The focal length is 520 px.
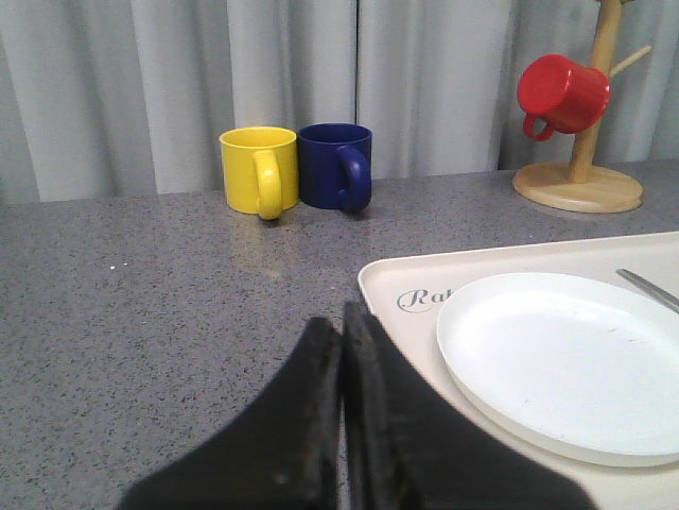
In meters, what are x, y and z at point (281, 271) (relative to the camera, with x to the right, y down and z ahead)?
(-0.055, 0.037, 0.485)

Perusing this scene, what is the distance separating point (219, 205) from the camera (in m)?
0.628

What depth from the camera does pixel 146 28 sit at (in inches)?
22.72

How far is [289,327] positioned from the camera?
40.7 centimetres

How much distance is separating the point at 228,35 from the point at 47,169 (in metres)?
0.268

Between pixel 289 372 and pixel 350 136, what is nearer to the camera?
pixel 289 372

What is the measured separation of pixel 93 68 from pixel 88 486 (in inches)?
19.34

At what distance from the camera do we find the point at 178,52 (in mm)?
602

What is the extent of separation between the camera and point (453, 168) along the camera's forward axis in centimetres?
72.1

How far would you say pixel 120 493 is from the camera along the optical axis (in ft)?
0.909

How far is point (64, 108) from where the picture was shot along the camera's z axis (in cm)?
60.4

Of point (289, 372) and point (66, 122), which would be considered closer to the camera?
point (289, 372)

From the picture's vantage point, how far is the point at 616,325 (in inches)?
15.67

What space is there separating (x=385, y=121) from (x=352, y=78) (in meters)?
0.070

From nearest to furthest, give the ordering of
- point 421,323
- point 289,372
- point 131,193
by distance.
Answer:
point 289,372
point 421,323
point 131,193

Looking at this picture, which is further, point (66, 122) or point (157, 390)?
point (66, 122)

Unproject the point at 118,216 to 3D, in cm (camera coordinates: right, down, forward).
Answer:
(-25.5, -1.7, 60.1)

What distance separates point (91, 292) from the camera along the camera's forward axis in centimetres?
45.4

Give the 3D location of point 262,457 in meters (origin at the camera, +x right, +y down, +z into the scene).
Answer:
(-0.010, 0.028, 0.065)

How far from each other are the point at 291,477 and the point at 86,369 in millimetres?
356

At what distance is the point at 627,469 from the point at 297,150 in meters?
0.443

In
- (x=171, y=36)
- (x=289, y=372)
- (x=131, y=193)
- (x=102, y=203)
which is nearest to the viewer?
(x=289, y=372)

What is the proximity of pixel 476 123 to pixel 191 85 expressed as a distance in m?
0.368
